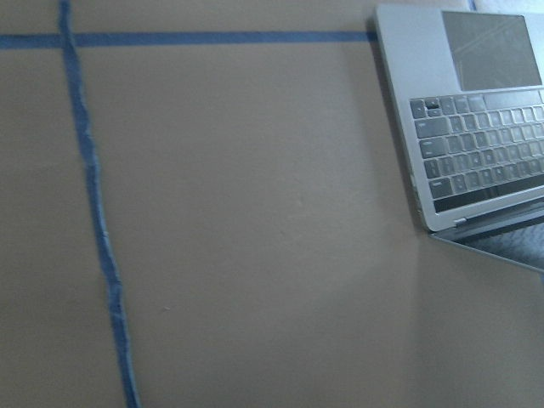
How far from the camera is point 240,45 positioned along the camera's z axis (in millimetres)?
305

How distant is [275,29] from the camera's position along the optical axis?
32.0cm

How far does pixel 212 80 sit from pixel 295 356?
0.21 m

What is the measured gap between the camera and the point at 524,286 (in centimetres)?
39.5

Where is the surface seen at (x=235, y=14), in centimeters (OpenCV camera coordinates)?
(-2.8, -14.9, 30.7)

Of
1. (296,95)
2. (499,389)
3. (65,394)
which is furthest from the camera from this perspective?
(499,389)

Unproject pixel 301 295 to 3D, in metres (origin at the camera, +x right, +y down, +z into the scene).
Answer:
(0.022, 0.067, 0.297)

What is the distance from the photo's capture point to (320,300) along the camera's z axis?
302mm

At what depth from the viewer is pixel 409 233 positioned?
0.34 m

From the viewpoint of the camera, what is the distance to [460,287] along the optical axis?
1.183ft

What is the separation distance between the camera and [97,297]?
0.24 m

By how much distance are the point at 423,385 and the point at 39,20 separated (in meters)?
0.39

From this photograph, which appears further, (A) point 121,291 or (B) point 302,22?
(B) point 302,22

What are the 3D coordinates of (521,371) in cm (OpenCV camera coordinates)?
(24.0, 15.9, 37.7)

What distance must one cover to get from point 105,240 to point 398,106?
26.2cm

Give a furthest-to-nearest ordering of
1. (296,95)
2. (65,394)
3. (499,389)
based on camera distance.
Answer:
(499,389) > (296,95) > (65,394)

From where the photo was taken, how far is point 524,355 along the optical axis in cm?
38.2

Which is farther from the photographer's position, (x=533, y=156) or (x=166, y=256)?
(x=533, y=156)

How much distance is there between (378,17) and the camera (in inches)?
13.98

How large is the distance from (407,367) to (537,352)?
166 mm

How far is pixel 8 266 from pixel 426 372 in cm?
31.9

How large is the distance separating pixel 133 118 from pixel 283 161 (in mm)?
112

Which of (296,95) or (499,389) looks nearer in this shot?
(296,95)
